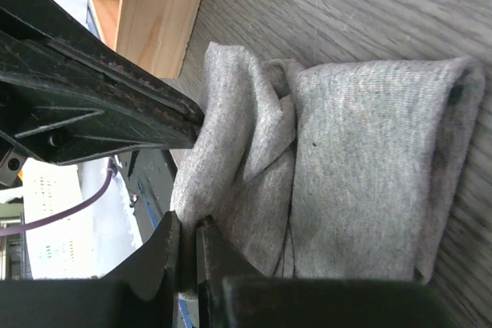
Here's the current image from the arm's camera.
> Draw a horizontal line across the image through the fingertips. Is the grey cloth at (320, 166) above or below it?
Above
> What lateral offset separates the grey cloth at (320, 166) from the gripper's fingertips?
Right: 4.6 cm
